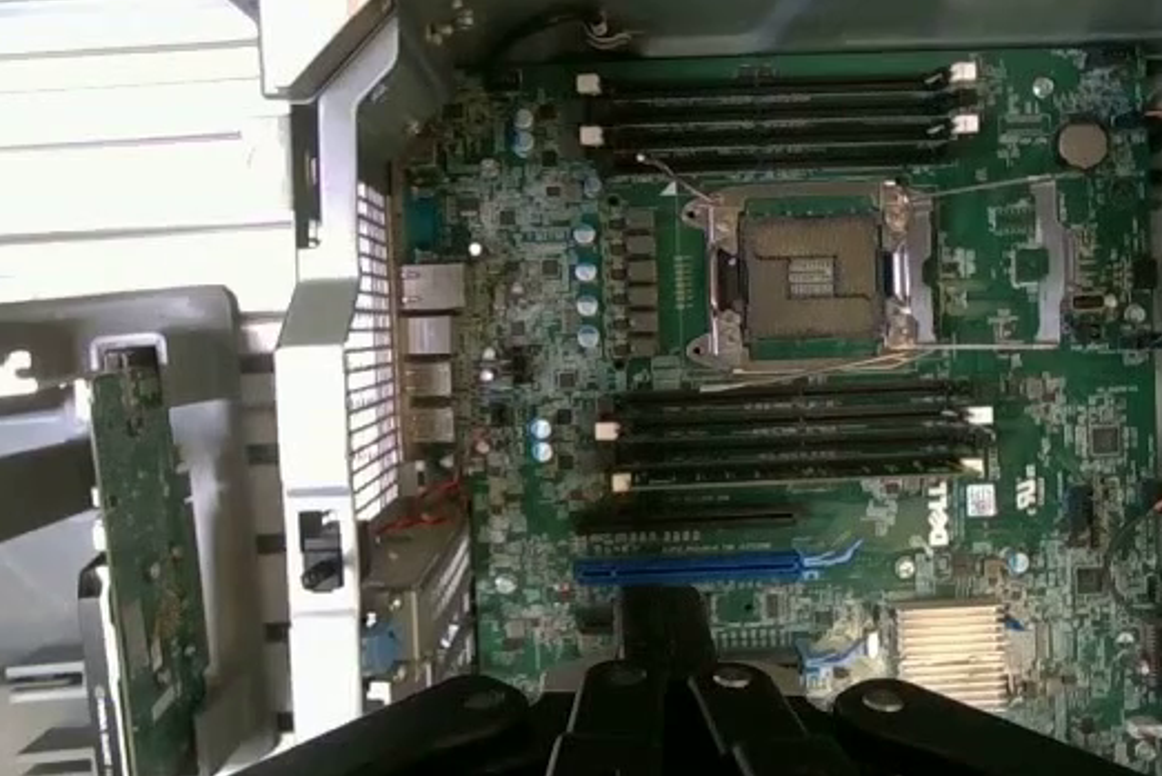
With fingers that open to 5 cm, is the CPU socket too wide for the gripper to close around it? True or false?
True
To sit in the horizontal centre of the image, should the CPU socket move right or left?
Left
